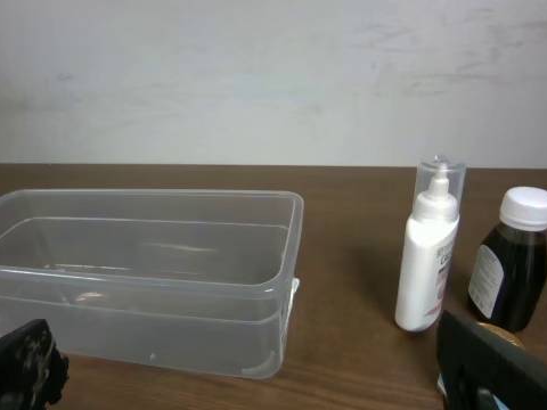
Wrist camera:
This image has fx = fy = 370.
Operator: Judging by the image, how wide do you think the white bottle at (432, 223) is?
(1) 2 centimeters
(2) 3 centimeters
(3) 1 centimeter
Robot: (2) 3 centimeters
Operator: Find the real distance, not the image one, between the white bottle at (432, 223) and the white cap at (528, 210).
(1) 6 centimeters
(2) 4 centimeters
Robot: (1) 6 centimeters
